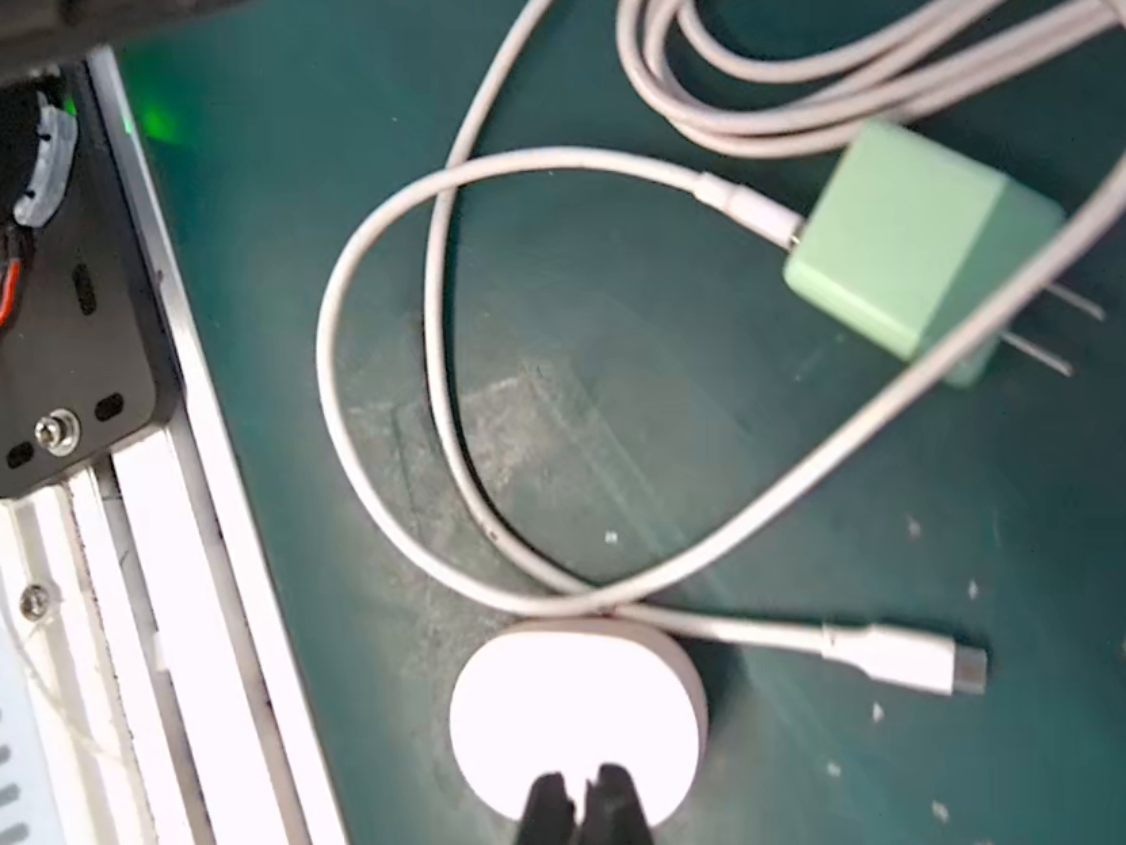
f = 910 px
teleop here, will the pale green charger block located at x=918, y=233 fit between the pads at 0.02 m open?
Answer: No
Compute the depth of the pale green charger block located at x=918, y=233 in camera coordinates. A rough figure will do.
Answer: Looks like 0.20 m.
